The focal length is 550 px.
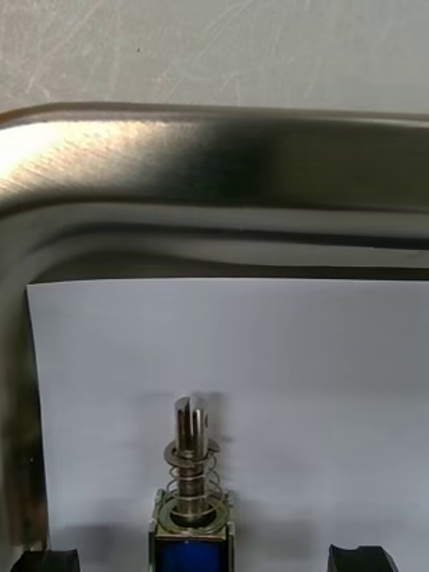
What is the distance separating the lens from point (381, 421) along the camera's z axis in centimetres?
10.4

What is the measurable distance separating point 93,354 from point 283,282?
0.119ft

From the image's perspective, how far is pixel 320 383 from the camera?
102mm

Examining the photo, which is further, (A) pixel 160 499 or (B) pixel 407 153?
(A) pixel 160 499

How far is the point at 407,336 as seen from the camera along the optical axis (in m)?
0.10

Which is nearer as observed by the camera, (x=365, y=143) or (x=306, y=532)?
(x=365, y=143)

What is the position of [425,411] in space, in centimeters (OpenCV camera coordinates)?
(4.1, 2.4, 10.5)

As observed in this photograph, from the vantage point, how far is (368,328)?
0.10 meters

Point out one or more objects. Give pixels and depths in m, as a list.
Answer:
- metal tray (235, 149): 0.065 m

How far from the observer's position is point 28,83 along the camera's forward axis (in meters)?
0.09

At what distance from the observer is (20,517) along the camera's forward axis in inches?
3.90

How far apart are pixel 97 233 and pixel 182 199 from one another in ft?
0.07

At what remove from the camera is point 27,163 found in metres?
0.06

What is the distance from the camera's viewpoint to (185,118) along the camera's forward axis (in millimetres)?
64

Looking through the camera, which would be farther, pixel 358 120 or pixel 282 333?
pixel 282 333

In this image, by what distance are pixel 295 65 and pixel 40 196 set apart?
0.167 feet

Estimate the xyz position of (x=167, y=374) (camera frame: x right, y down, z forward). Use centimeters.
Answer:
(-0.9, 1.6, 9.9)

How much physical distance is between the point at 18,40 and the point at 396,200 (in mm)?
65
